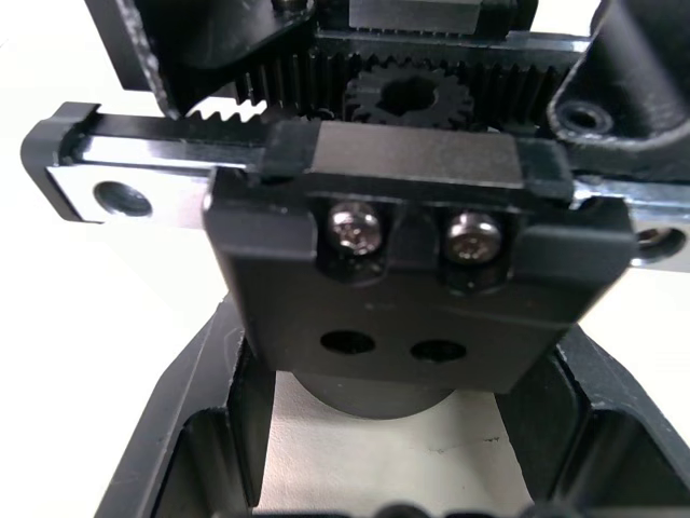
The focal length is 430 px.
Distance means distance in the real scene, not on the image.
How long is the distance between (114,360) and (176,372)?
46 millimetres

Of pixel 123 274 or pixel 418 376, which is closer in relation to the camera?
pixel 418 376

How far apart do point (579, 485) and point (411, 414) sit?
35 millimetres

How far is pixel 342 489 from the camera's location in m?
0.084

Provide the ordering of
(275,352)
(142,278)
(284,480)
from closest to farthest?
(275,352) → (284,480) → (142,278)

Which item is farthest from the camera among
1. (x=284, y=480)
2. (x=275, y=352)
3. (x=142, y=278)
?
(x=142, y=278)

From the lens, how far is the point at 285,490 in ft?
0.278

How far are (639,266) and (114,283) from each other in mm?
116

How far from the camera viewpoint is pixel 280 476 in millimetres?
86

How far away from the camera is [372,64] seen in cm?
6.3

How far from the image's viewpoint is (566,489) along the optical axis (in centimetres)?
6.5

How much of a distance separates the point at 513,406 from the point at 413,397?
1.9 centimetres

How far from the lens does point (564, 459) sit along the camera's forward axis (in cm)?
6.3

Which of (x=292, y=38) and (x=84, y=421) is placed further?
(x=84, y=421)

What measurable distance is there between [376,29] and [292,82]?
0.015 metres

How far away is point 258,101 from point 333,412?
6.5 centimetres

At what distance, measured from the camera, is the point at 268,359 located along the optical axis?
6.1 centimetres

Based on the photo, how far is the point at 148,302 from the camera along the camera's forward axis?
0.109m

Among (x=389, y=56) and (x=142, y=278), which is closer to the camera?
(x=389, y=56)

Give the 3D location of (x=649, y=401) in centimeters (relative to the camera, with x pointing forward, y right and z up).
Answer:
(5.9, 4.3, -2.0)

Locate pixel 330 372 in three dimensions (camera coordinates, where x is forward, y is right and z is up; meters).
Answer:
(0.061, -0.002, -0.016)

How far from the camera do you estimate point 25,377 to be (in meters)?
0.099

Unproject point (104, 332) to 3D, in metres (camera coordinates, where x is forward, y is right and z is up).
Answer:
(0.104, -0.059, -0.018)
